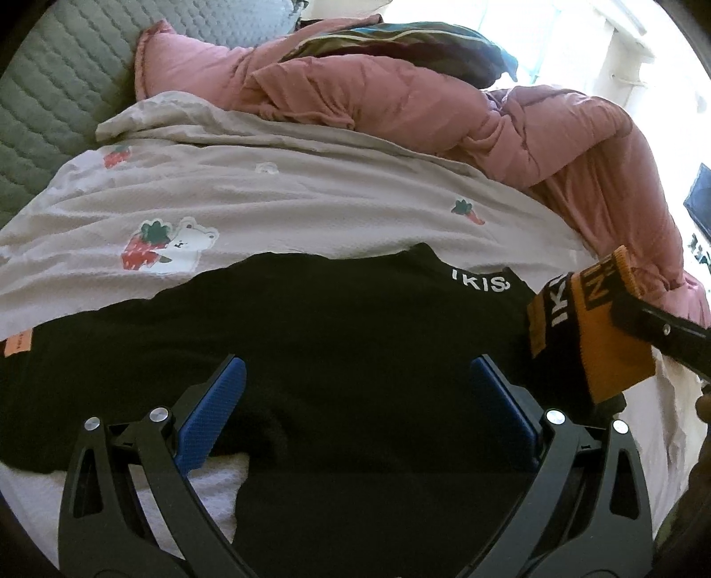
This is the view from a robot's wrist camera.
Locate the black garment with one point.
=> (x=356, y=338)
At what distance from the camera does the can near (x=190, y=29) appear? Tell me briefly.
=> I don't see any can in this image.
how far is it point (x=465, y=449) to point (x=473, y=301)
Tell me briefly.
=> The real-world distance between point (x=465, y=449) and point (x=473, y=301) is approximately 15.4 centimeters.
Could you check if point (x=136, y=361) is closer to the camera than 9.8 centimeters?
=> no
